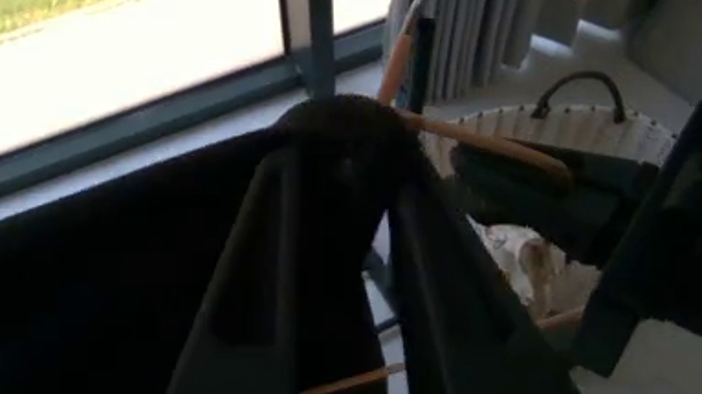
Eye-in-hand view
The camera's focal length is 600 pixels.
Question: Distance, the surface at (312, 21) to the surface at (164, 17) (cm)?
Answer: Approximately 219.6 cm.

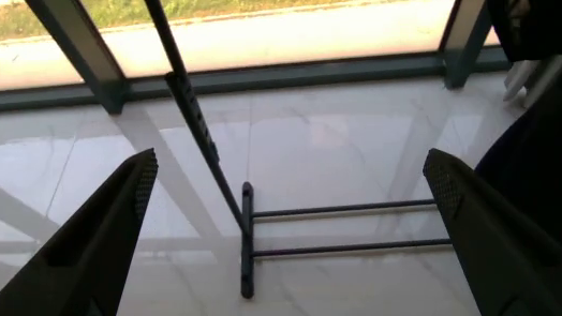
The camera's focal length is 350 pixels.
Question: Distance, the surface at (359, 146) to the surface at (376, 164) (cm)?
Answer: Approximately 7.7 cm.

